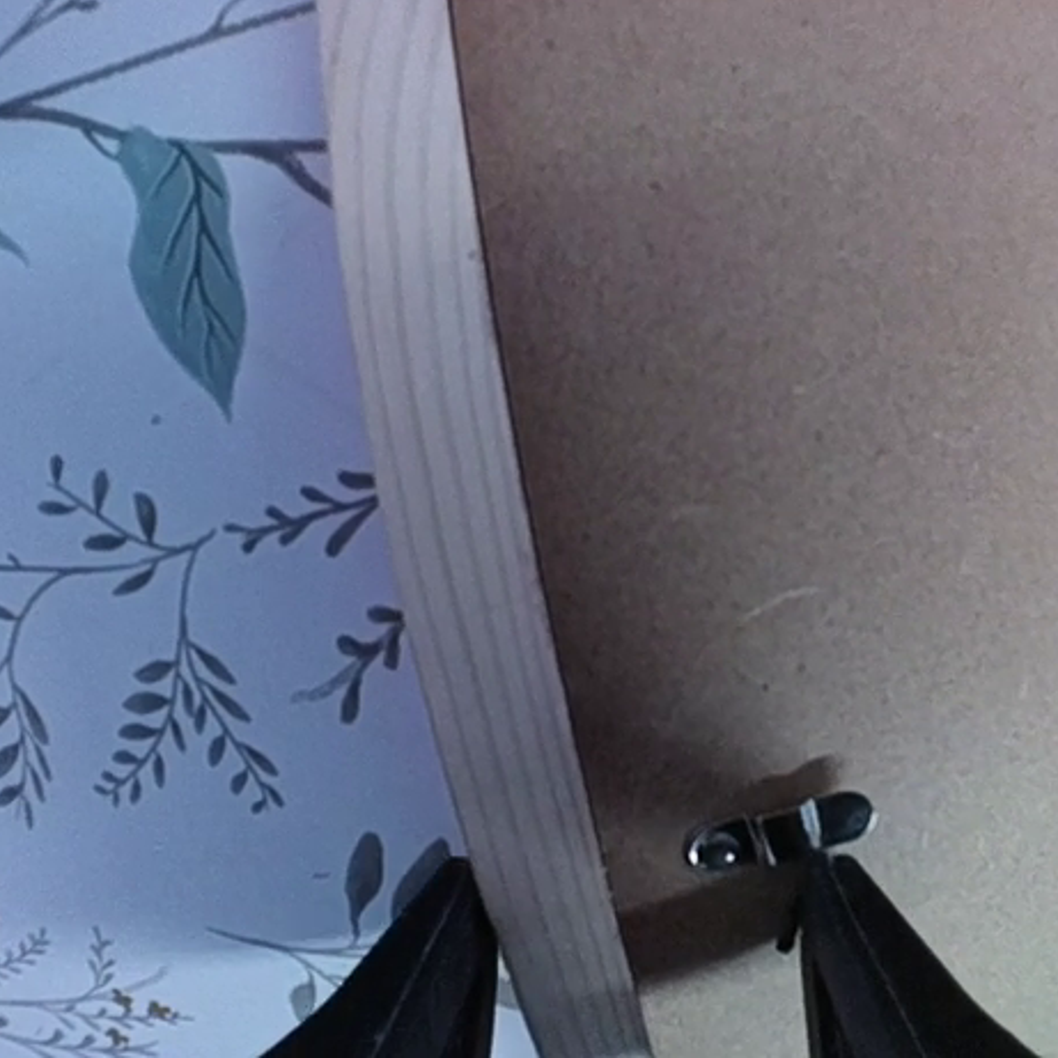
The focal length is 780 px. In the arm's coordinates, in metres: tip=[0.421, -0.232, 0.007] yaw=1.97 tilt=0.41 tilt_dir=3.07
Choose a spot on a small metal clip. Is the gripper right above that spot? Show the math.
Small metal clip: at (825, 822)
Spot straight below the gripper: (648, 887)
Offset right in the picture ≈ 0.024 m
Offset up in the picture ≈ 0.007 m
Picture right, in the arm's axes = (cos(yaw), sin(yaw)) = (cos(1.97), sin(1.97)) = (-0.389, 0.921)
Picture up, in the arm's axes = (-sin(yaw), cos(yaw)) = (-0.921, -0.389)
Move = offset right × picture right + offset up × picture up = 0.024 × (-0.389, 0.921) + 0.007 × (-0.921, -0.389) = (-0.016, 0.019) m
Goal = tip + move = (0.421, -0.232) + (-0.016, 0.019) = (0.405, -0.213) m
Length of the move = √((-0.016)² + 0.019²) = 0.025 m
Lined up (within 0.02 m)? 0.025 ≥ 0.02, so no
